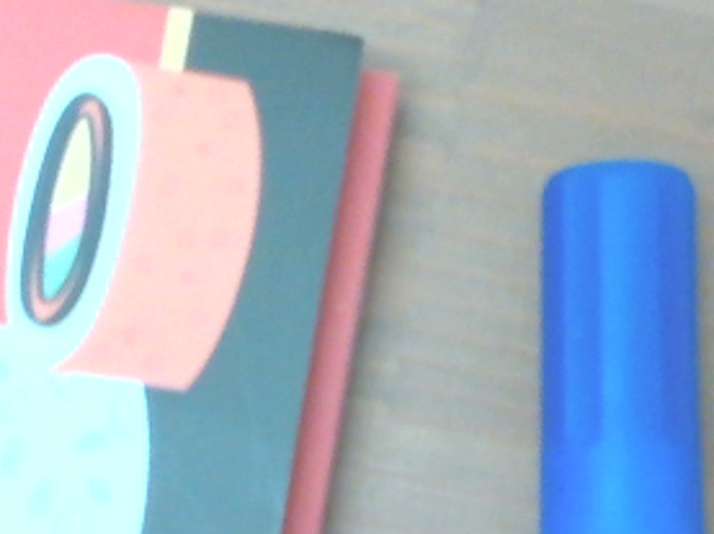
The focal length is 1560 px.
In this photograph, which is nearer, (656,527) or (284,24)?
(656,527)

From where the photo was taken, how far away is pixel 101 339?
5.60 inches

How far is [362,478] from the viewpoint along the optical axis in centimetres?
15.3

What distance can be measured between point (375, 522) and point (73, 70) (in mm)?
52

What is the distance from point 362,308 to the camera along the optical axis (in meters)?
0.155

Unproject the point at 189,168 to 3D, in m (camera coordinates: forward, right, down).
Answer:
(0.144, -0.015, -0.009)

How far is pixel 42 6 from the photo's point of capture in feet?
0.486

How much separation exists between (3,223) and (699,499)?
0.069m

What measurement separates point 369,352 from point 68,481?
3.3 centimetres

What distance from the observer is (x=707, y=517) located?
0.152 meters

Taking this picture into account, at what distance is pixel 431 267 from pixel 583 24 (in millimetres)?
29

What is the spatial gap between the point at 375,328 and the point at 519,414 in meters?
0.017

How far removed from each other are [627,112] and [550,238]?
19 mm

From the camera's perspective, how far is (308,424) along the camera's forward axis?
144 millimetres

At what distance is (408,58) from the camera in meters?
0.159

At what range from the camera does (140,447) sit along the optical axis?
14.0cm

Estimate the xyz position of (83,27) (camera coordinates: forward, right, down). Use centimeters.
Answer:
(14.7, -2.5, -2.2)

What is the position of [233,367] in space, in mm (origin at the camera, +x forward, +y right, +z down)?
(141, -11, 9)

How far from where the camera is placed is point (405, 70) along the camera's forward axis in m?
0.159
